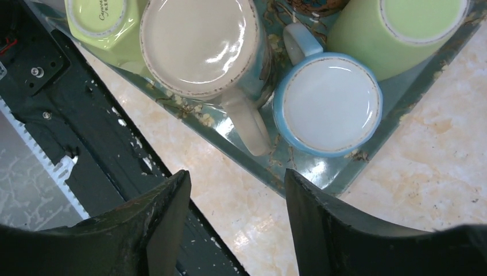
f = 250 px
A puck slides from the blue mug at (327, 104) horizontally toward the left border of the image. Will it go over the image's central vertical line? yes
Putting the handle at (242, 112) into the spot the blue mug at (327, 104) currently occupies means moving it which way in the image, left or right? right
